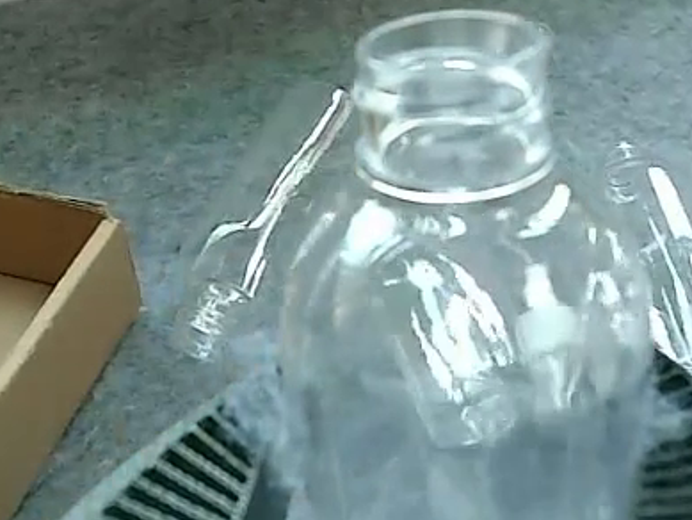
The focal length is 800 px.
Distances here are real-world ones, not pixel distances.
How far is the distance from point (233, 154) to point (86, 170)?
6.0 centimetres

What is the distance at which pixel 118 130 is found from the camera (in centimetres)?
34.3

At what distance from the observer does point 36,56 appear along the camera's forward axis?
386 mm

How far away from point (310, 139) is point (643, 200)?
134mm

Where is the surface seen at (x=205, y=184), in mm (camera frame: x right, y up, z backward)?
(-56, 30, -318)

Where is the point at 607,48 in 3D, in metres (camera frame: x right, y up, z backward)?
(0.122, 0.098, -0.374)

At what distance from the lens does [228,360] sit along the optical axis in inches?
10.17

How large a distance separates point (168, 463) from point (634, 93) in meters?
0.303

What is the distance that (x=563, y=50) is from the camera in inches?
14.72

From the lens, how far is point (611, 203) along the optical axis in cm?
30.2

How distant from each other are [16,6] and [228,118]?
0.159 meters

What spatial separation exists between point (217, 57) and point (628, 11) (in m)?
0.202

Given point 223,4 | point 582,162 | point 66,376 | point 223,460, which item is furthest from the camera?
point 223,4

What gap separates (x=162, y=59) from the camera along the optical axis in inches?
14.95

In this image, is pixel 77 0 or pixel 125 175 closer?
pixel 125 175

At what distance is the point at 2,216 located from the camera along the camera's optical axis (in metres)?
0.261

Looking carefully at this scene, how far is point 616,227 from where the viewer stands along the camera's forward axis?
0.293m

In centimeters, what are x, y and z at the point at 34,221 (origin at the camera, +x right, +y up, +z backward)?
(-10.0, 1.2, -25.7)

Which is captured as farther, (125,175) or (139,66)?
(139,66)

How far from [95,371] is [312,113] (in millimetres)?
153

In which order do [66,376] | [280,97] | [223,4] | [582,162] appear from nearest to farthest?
1. [66,376]
2. [582,162]
3. [280,97]
4. [223,4]

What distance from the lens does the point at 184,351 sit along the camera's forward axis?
261mm

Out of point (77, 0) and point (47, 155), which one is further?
point (77, 0)
